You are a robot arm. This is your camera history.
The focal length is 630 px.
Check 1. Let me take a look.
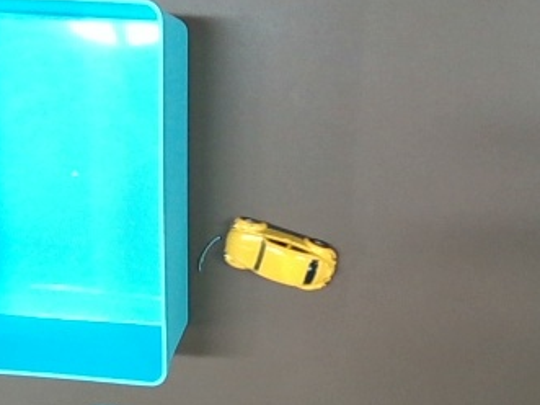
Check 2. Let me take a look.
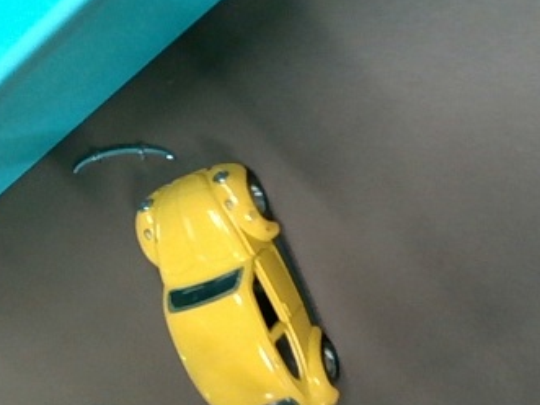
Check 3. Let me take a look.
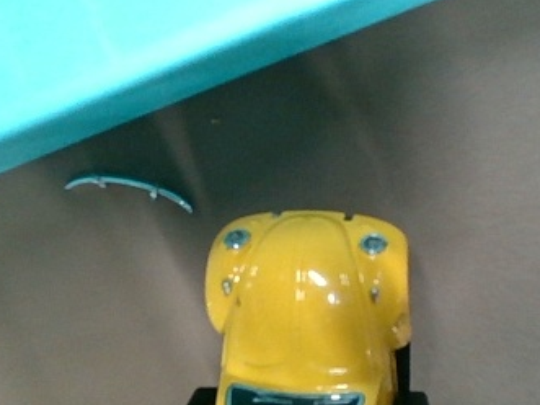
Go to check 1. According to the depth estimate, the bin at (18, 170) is 64.7 cm from the camera.
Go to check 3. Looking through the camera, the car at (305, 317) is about 13.7 cm away.
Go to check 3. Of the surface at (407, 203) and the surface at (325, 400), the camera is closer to the surface at (325, 400).
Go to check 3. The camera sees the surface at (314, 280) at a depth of 13.8 cm.
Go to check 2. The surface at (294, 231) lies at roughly 24.2 cm from the camera.
